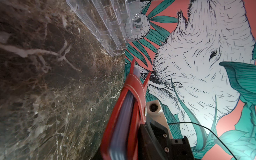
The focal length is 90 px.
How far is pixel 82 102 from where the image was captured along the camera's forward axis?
18.4 cm

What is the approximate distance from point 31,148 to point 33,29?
0.124 metres

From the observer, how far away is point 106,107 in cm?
29.9

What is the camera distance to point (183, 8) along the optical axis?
1.686 feet

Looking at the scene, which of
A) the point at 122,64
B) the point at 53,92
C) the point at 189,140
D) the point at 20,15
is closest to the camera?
the point at 20,15

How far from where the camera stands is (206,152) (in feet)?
1.808

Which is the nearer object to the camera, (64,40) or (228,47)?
(64,40)

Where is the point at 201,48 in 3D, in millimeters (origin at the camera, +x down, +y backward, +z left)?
(-162, -511, -403)

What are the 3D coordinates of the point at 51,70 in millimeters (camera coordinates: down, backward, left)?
(-12, -119, 100)

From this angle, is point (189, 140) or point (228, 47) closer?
point (228, 47)

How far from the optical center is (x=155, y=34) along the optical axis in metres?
0.552

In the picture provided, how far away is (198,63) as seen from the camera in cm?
51.9

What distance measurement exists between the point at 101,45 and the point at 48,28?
14.2 centimetres

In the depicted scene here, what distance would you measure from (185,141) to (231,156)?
0.644 metres

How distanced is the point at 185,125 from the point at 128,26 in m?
0.597

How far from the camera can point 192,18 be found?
1.670 feet

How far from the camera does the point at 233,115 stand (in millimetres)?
505

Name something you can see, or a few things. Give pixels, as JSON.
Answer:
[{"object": "holder", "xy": [118, 113]}]
